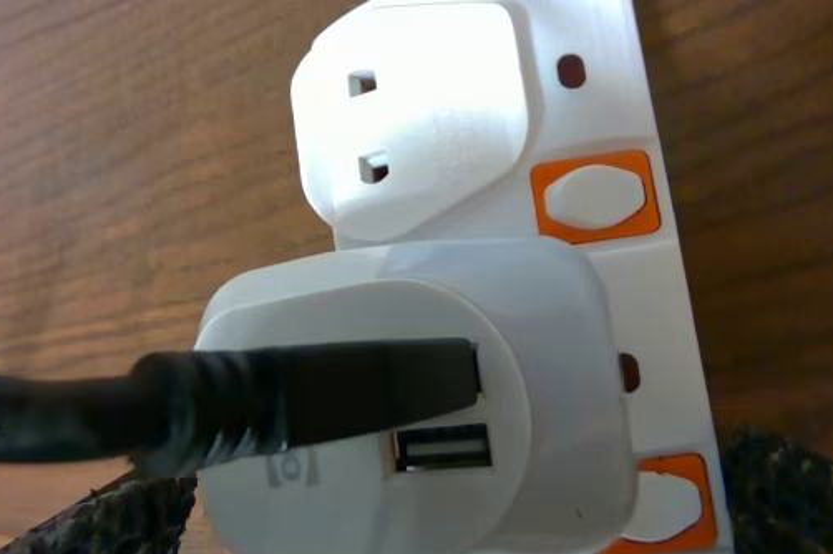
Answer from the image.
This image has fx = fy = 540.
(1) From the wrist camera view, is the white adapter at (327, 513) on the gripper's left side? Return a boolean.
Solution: true
